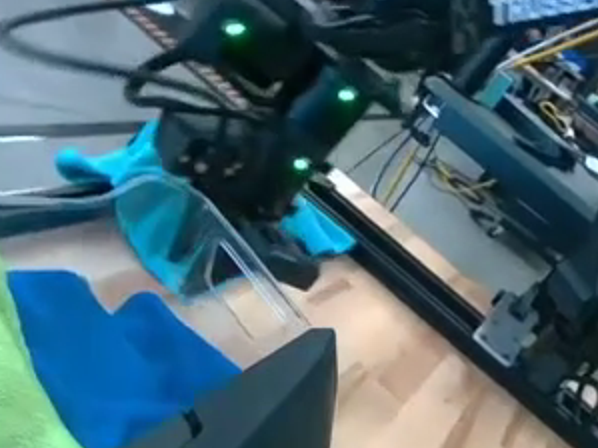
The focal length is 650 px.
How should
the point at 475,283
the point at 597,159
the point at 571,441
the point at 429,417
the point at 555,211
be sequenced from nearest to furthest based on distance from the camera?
the point at 429,417 → the point at 571,441 → the point at 475,283 → the point at 555,211 → the point at 597,159

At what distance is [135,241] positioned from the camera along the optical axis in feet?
1.710

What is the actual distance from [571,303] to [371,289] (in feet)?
0.662

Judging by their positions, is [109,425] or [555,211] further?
[555,211]

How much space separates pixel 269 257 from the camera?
429 mm

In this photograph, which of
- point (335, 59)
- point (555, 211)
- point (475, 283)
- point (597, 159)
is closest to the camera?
point (335, 59)

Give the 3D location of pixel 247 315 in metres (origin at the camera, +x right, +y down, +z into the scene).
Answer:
(-0.039, 0.072, 0.526)

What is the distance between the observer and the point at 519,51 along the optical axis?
104.7 cm

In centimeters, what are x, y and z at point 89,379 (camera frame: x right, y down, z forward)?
(-10.5, 8.0, 35.5)

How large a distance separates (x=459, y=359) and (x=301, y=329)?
19.3 cm

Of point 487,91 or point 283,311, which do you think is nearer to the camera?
point 283,311

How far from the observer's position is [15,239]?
0.466 m

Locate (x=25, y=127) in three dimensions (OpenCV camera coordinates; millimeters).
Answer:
(-851, -306, 2259)

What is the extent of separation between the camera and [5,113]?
2.267 m

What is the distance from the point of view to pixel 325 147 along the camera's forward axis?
0.455 m

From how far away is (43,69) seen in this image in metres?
2.613

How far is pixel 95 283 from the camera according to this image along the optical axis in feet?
1.538

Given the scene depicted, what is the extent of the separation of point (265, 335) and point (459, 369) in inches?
8.77

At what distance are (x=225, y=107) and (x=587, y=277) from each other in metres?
0.377

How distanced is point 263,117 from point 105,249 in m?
0.157

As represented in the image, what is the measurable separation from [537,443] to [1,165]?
6.059 feet

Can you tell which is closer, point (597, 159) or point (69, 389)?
point (69, 389)

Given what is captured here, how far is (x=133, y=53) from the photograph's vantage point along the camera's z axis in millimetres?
3179
